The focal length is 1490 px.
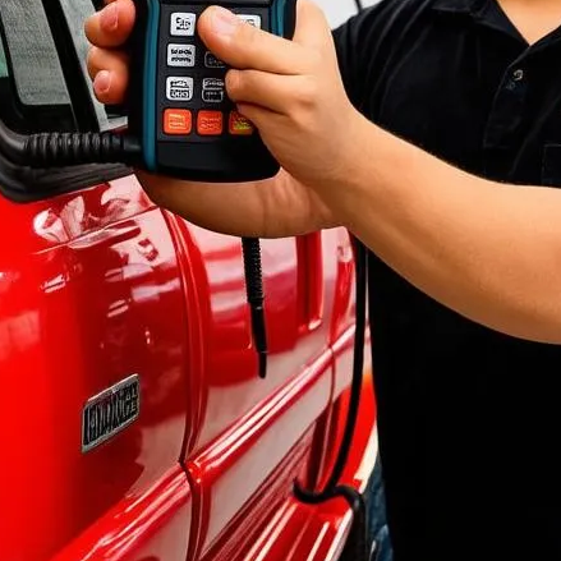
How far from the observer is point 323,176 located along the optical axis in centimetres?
127

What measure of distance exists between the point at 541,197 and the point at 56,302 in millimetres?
508

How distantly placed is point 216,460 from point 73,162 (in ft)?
2.53

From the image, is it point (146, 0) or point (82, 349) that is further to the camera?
point (82, 349)

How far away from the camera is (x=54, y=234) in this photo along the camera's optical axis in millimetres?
1572

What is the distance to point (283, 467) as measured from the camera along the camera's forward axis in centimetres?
297

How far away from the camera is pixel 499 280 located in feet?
4.32

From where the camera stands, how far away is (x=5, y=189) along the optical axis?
1.48 meters

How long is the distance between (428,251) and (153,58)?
0.30 metres

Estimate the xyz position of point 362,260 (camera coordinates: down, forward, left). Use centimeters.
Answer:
(-3, 213, -12)

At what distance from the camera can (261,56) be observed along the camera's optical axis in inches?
48.2

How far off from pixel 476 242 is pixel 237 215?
0.46 metres

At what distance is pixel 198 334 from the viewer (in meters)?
2.04

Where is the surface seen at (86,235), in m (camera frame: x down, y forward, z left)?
(-0.05, 1.67, 0.22)

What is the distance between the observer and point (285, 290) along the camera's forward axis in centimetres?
274

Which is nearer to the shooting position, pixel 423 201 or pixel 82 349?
pixel 423 201

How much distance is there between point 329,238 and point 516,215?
84.3 inches

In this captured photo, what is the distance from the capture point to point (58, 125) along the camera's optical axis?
1.87 m

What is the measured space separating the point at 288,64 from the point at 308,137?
6 centimetres

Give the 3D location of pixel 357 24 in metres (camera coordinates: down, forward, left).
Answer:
(-0.35, 2.04, -0.11)
